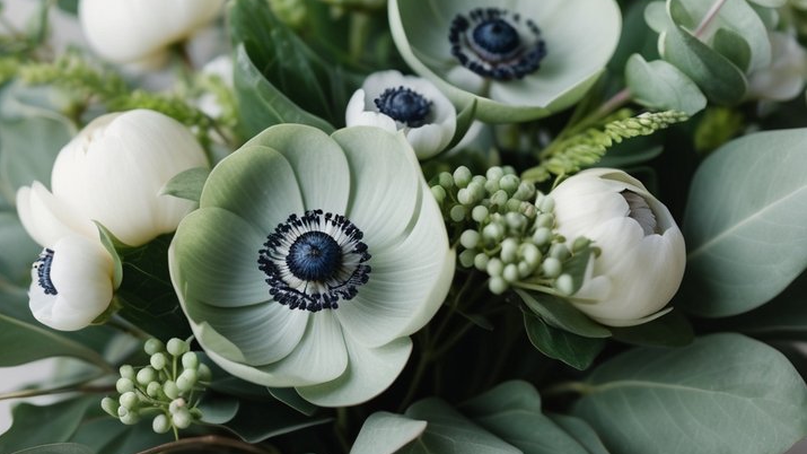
Tell me the width of the sage green anemone flower at (314,261) in the real world. I need it in cm. Reply in plain English.
Roughly 10.4 cm.
How much distance lies between the sage green anemone flower at (314,261) and the flower bud at (114,181), point to point in cm? Reply in plain English.
About 7.8 cm, straight-line.
I'd like the distance from the camera to the green foliage sprig at (64,79). I need it in cm. Reply in plain English.
Somewhere near 65.2 cm.
Estimate the actual length of the flower bud at (114,181). I need it in cm. Reply in plain English.
around 7.0 cm
